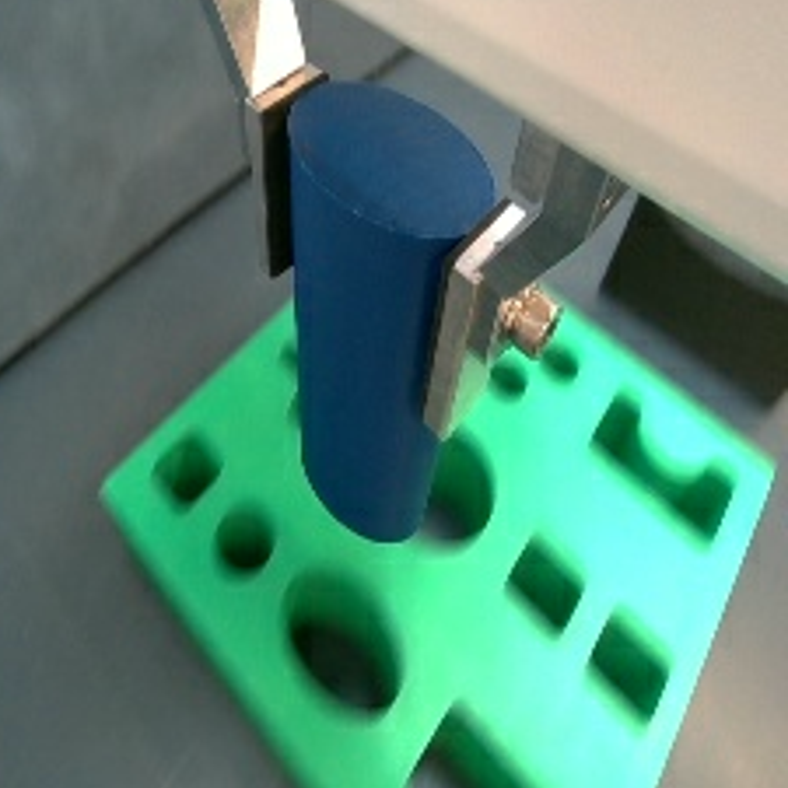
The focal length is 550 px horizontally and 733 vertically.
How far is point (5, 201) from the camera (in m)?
0.332
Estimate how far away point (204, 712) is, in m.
0.254
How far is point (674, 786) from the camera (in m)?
0.245
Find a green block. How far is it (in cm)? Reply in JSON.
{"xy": [513, 681], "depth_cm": 21.7}
